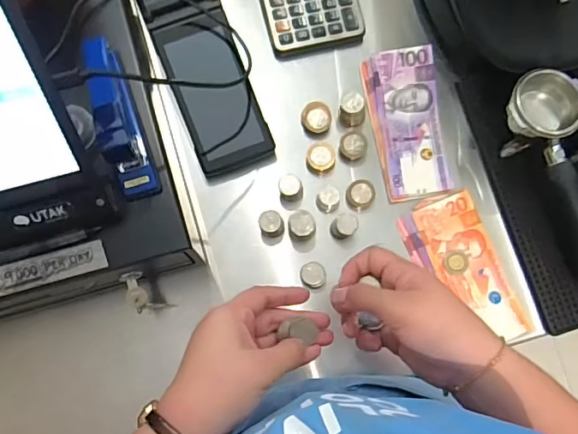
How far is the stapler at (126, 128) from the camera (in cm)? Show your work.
Endpoints: (88, 38), (139, 199)
True size: about 14.1 cm
Size in pixels = sqrt((139 - 88)^2 + (199 - 38)^2) = 169 px
Focal length: about 490 px
Depth = focal length * true size / size in pixels = 490 * 14.1 / 169 = 40.9 cm
